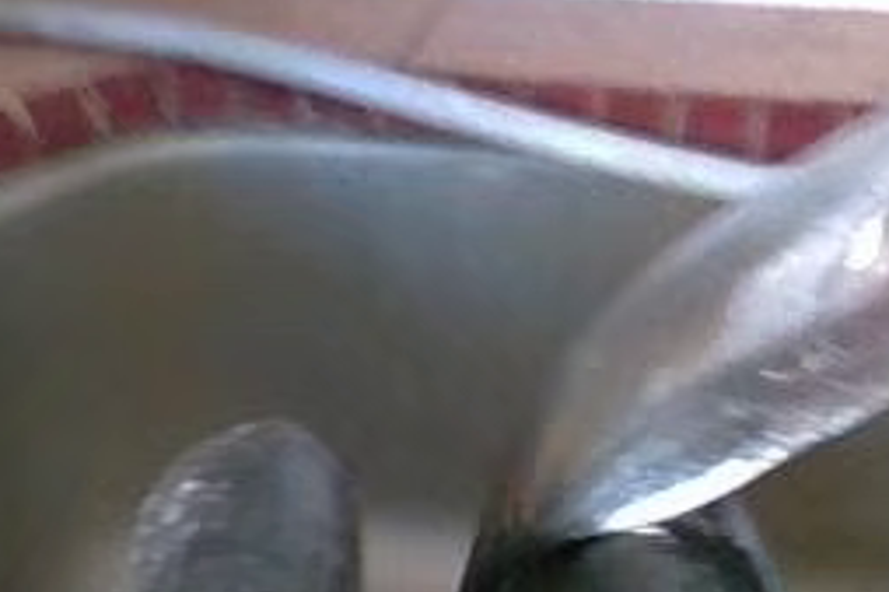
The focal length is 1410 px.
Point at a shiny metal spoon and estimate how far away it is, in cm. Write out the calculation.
Location: (813, 303)
Edge pixels: (687, 236), (850, 428)
Apparent span = √((850 − 687)² + (428 − 236)²) = 252 px
Actual span ≈ 1.5 cm
Distance = focal length × actual span ÷ apparent span = 1410 × 1.5 ÷ 252 = 8.4 cm
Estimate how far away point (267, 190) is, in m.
0.36
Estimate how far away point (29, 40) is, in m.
0.39
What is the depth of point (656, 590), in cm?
7.5
